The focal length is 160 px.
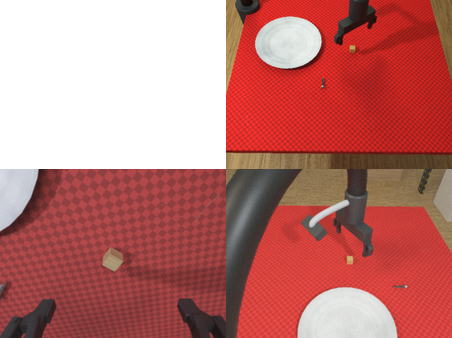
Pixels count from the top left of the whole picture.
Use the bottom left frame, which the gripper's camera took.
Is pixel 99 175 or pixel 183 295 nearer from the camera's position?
pixel 99 175

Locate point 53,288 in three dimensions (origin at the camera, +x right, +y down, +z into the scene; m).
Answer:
(-0.087, 0.051, 0.242)

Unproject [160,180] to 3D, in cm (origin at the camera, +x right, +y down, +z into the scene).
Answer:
(5.0, -7.6, 16.7)

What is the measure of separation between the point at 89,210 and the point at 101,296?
135mm

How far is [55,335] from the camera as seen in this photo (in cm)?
30.1

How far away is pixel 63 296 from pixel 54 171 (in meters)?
0.175

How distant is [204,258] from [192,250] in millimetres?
23

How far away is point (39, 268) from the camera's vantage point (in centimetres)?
22.3

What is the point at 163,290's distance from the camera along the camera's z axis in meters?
0.248

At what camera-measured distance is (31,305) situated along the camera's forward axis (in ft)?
0.854

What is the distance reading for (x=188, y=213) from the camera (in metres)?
0.186

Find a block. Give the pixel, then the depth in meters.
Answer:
(112, 259), 0.195 meters

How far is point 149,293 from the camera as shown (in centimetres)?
25.2

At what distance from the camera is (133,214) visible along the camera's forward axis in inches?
7.31

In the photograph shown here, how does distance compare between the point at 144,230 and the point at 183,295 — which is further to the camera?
the point at 183,295

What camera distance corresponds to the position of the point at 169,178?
16.6 centimetres

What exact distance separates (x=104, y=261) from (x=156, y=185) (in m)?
0.105
